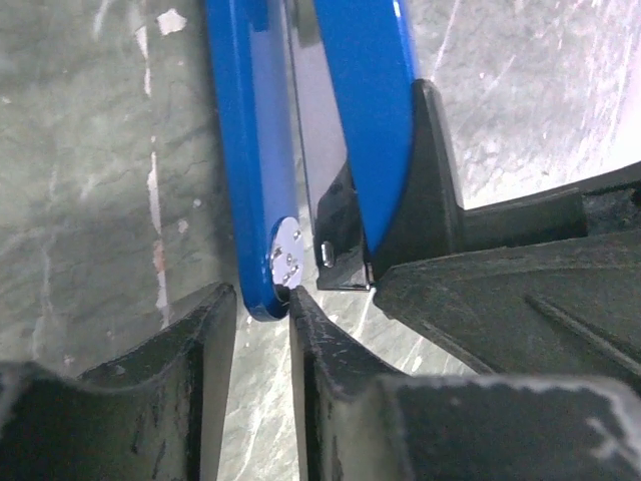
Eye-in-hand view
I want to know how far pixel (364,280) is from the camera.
131 mm
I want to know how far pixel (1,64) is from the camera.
92 mm
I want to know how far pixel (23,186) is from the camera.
101 mm
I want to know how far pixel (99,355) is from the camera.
125 mm
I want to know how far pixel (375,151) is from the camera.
112 mm
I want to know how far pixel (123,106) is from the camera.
115 mm
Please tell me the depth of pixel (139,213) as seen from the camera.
125 mm
